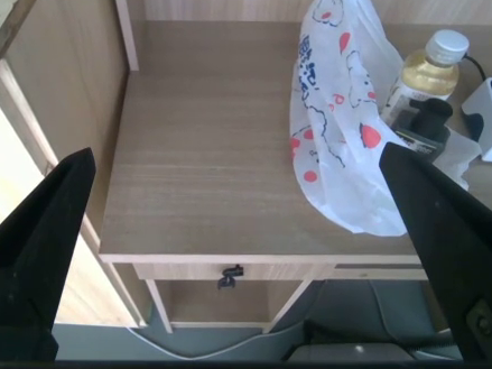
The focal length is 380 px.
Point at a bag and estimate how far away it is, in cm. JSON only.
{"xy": [350, 62], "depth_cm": 44.8}
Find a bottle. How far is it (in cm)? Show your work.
Position in the image: (427, 81)
Opposite edges: (402, 68), (451, 92)
Apparent span = √((451 − 402)² + (92 − 68)²) = 55 px
Physical span ≈ 6.3 cm
Distance = focal length × physical span ÷ apparent span = 380 × 6.3 ÷ 55 = 43.5 cm
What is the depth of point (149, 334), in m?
1.081
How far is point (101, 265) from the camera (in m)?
0.620
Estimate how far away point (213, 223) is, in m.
0.487
